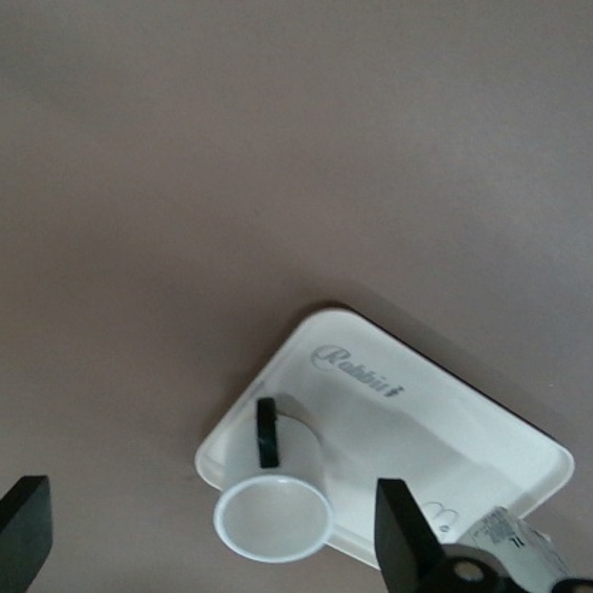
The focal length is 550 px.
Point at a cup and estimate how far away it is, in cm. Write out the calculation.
Location: (273, 512)
Edges: (265, 562), (293, 418)
Span in pixels = √((293 - 265)² + (562 - 418)²) = 147 px
Actual span ≈ 12.0 cm
Distance from the camera = focal length · actual span / span in pixels = 550 · 12.0 / 147 = 44.9 cm
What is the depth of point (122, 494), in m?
0.54
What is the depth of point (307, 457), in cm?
45.2
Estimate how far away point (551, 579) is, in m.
0.43
